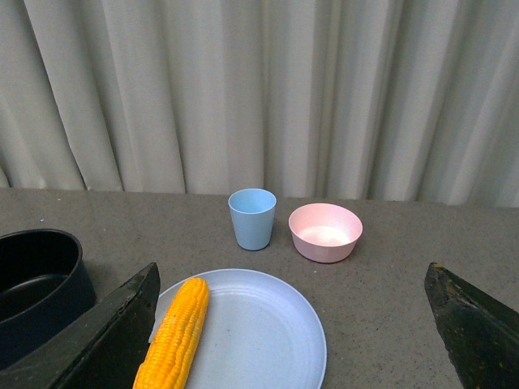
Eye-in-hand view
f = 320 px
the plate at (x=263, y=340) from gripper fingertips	12.7 in
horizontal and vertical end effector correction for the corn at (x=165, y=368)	Left by 3.9 in and down by 8.8 in
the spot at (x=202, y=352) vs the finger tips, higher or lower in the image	Lower
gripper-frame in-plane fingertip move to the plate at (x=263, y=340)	Left by 0.1 in and down by 10.7 in
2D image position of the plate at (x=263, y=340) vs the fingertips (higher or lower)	Lower
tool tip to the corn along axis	4.2 in
